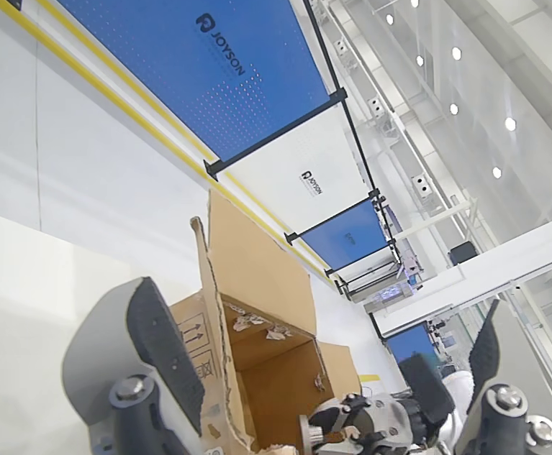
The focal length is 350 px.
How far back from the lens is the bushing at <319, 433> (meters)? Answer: I'd say 0.354 m.
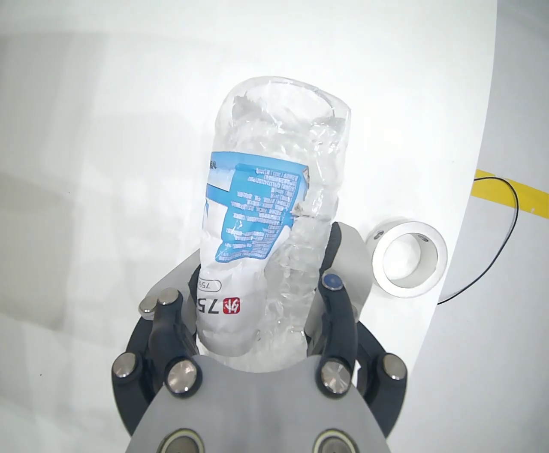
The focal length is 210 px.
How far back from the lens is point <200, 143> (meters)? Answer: I'd say 0.133 m.
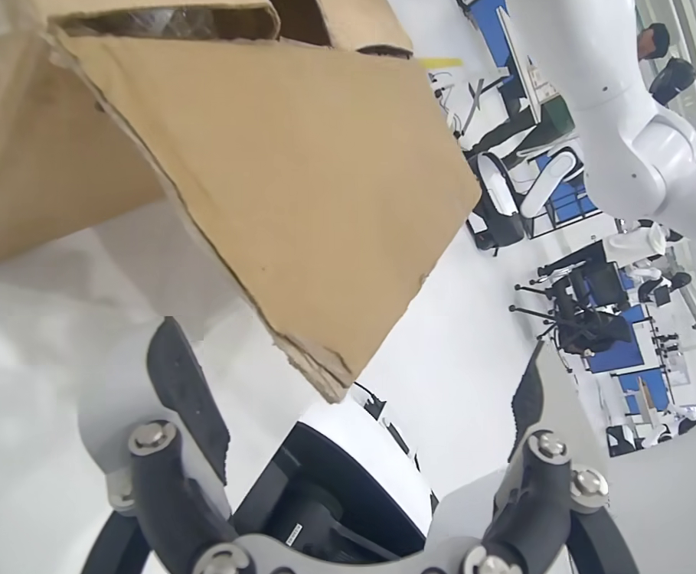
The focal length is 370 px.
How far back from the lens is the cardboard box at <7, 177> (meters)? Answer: I'd say 0.146 m.
